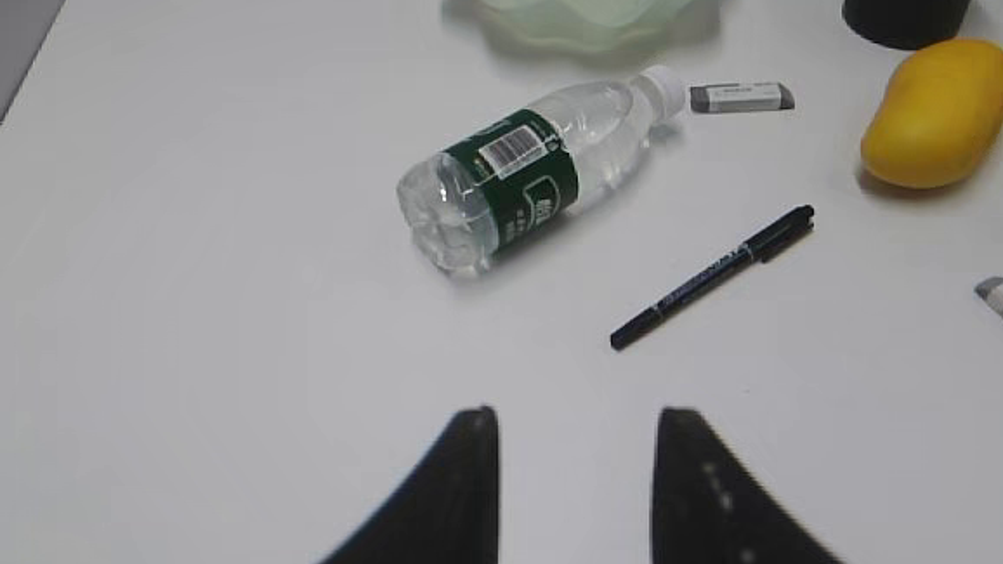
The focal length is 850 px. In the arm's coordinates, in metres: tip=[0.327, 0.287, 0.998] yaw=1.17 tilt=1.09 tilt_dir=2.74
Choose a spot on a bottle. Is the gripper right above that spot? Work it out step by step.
Bottle: at (523, 191)
Where the gripper would land: below the image
Error right in the image: about -0.021 m
Error up in the image: about 0.243 m
Image right, in the arm's axes = (cos(yaw), sin(yaw)) = (cos(1.17), sin(1.17)) = (0.390, 0.921)
Image up, in the arm's axes = (-sin(yaw), cos(yaw)) = (-0.921, 0.390)
Move = error right * image right + error up * image up = -0.021 * (0.390, 0.921) + 0.243 * (-0.921, 0.390) = (-0.232, 0.075) m
Goal = tip + move = (0.327, 0.287) + (-0.232, 0.075) = (0.095, 0.362) m
Length of the move = sqrt((-0.232)^2 + 0.075^2) = 0.244 m
Lined up (within 0.02 m)? 0.244 >= 0.02, so no
